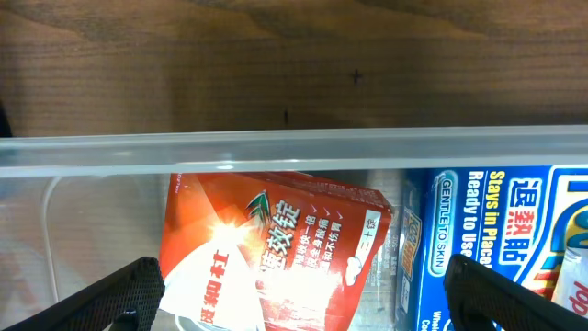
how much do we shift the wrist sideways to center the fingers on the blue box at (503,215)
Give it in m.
right by 0.082 metres

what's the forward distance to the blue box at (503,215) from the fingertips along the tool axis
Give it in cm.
around 2.5 centimetres

